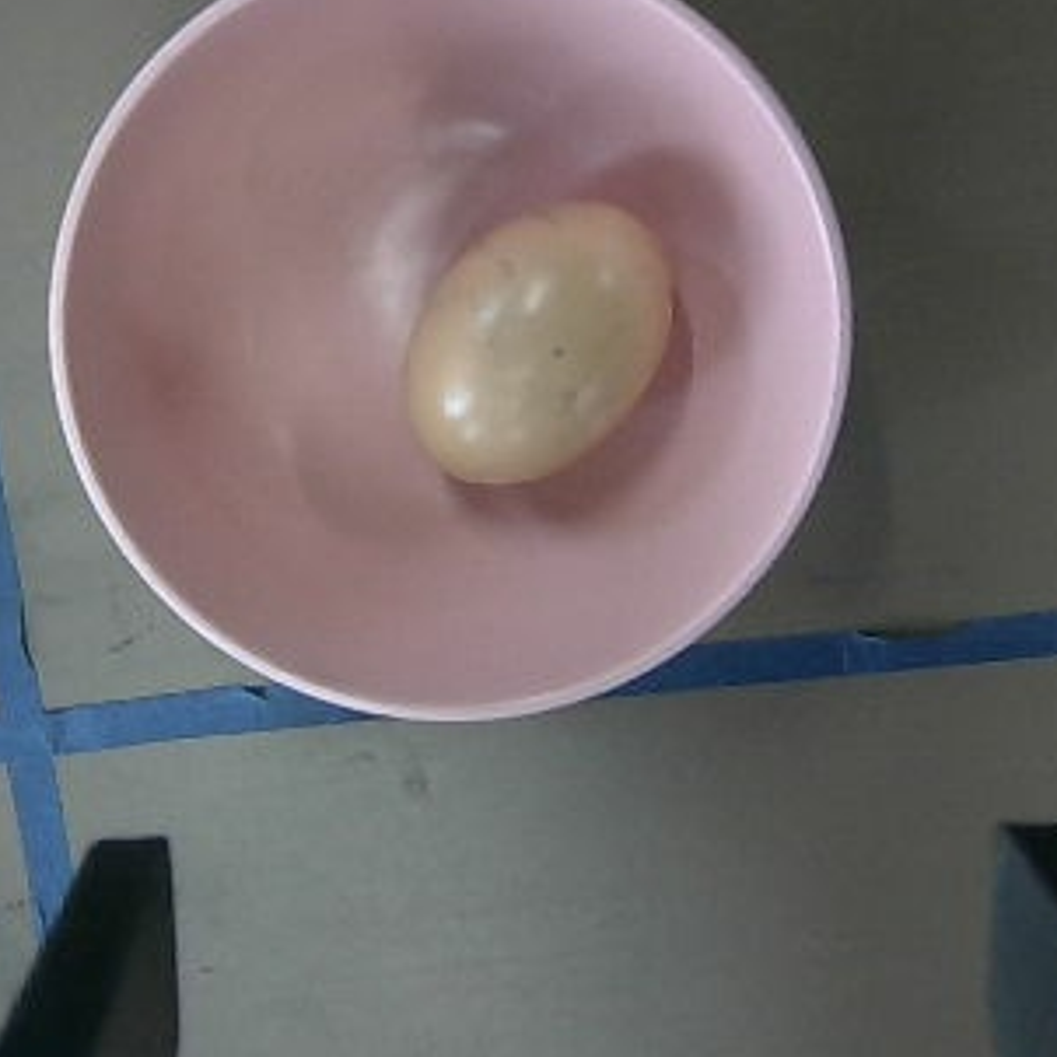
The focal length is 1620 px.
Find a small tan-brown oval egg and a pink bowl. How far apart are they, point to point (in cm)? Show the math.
Small tan-brown oval egg: at (544, 334), depth ≈ 28.6 cm
Pink bowl: at (411, 89), depth ≈ 30.0 cm
Gap across the image ≈ 5.1 cm
Depth gap = 30.0 − 28.6 = 1.4 cm
Straight-line distance = √(gap across the image² + depth gap²) = √(5.1² + 1.4²) = 5.3 cm
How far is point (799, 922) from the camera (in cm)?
34.3
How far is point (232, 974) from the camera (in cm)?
35.0
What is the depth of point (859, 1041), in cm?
34.7
